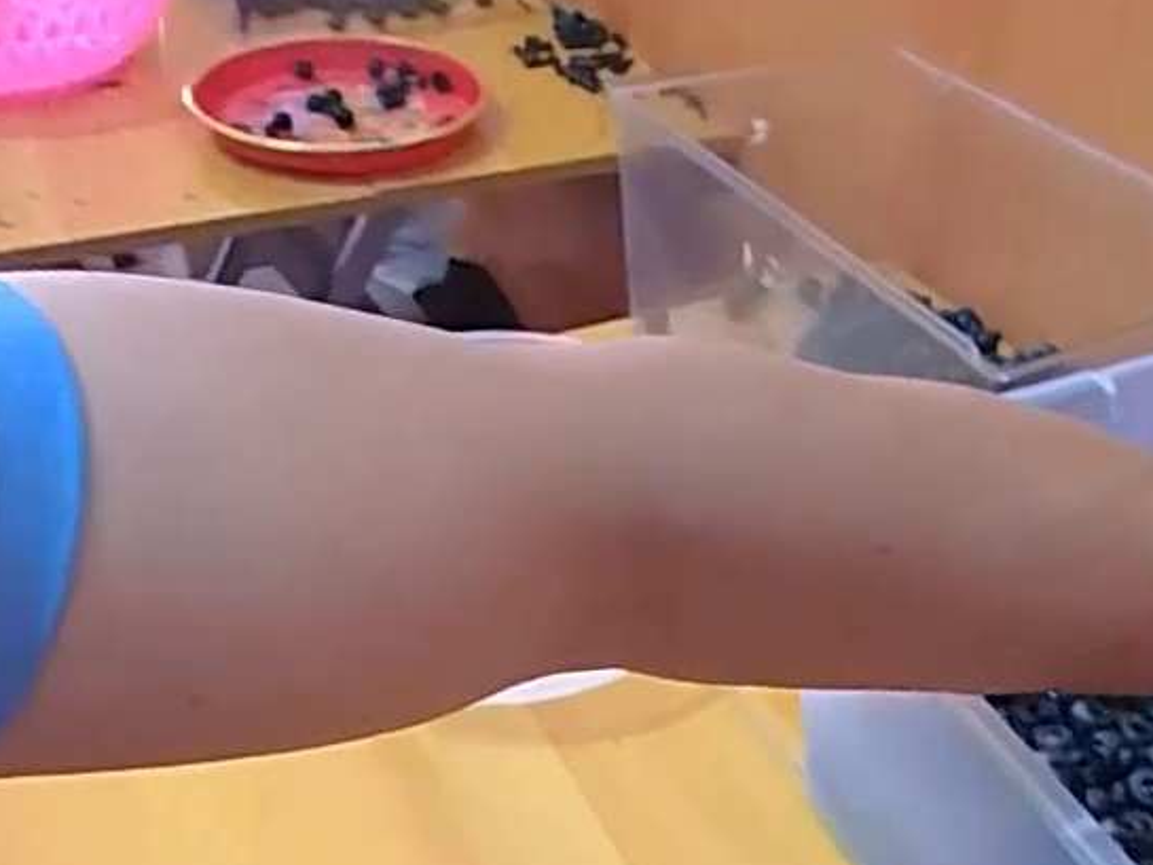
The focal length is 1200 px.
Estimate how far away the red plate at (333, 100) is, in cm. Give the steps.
Edge pixels: (185, 108), (485, 108)
Real size: about 23.3 cm
Apparent size = 485 - 185 = 300 px
Depth = focal length * real size / apparent size = 1200 * 23.3 / 300 = 93.2 cm
